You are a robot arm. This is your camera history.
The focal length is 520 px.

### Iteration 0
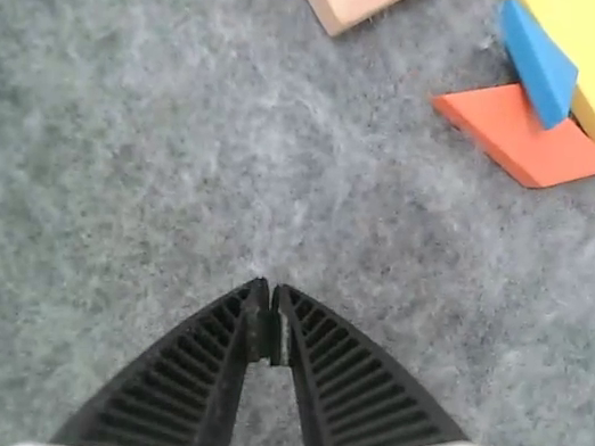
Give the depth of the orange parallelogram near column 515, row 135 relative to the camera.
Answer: Approximately 0.166 m.

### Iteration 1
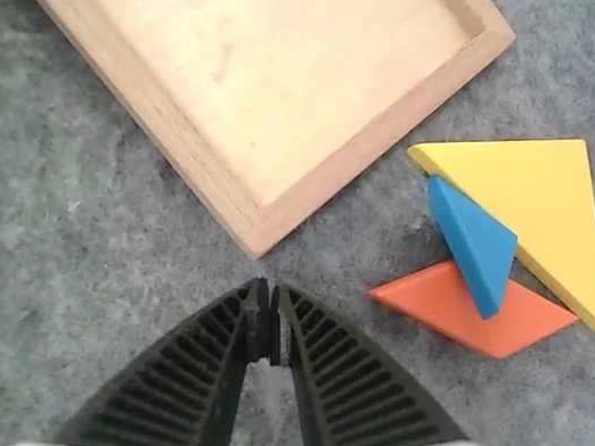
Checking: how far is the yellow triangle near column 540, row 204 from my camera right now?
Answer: Approximately 0.174 m.
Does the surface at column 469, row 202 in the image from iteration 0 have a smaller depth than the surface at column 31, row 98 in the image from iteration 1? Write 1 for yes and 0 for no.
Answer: 0
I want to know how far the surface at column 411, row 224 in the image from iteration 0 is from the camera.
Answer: Approximately 0.159 m.
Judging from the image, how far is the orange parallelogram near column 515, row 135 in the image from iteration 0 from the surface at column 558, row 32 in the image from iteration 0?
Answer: Approximately 0.039 m.
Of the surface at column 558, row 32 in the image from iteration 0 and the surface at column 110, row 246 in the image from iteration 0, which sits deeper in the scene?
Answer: The surface at column 558, row 32 in the image from iteration 0.
